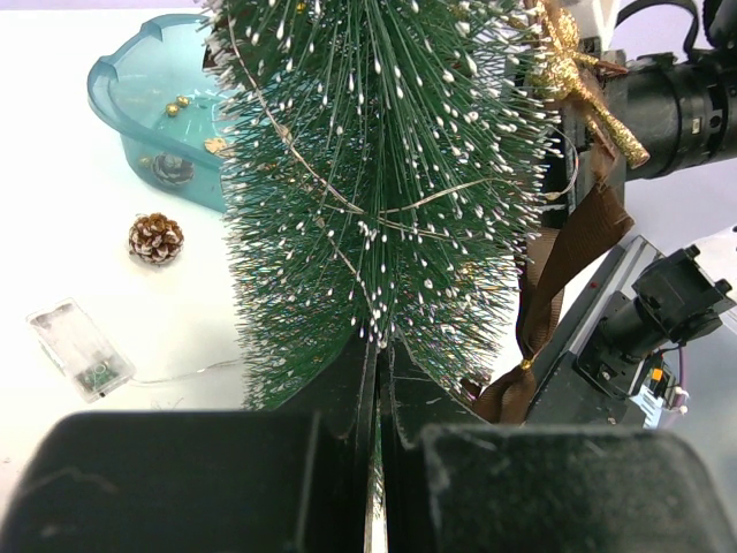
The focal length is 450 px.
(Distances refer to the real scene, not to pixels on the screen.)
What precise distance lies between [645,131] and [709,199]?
0.645m

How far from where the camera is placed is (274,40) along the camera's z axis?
102mm

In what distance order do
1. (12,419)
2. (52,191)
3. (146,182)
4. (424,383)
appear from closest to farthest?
(424,383)
(12,419)
(52,191)
(146,182)

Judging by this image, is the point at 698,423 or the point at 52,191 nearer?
the point at 52,191

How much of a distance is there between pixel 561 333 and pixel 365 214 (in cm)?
51.0

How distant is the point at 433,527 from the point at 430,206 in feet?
0.319

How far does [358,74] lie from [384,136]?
1.6 cm

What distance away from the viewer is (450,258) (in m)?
0.129

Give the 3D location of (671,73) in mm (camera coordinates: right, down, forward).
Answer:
(150, -103, 224)

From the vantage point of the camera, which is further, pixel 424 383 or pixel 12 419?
pixel 12 419

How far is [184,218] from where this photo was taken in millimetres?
439

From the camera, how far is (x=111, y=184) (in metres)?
0.429

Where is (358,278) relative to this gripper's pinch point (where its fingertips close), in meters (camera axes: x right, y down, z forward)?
(-0.005, -0.019, -0.022)

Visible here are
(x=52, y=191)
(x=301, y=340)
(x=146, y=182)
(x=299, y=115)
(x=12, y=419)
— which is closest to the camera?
(x=299, y=115)

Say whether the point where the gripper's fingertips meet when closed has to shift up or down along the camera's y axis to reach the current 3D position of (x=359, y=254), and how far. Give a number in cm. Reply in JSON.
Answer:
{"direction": "up", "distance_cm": 2.6}

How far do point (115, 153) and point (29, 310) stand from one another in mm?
192

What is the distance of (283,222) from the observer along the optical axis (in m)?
0.126

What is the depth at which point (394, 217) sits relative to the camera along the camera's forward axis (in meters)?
0.121

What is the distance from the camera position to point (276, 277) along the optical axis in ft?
0.437

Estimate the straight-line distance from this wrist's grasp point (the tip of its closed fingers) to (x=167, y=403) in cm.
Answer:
25.1

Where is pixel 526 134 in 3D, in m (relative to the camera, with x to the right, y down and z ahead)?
(0.040, -0.038, 0.119)

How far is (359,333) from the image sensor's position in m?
0.128

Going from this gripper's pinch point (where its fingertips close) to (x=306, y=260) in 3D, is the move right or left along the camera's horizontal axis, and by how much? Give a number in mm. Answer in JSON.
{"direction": "left", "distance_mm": 20}

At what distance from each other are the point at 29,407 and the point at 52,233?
15.2 cm

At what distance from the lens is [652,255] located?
0.788 meters

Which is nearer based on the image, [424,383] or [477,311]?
[424,383]

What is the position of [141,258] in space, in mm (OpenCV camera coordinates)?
(-206, -17, 394)
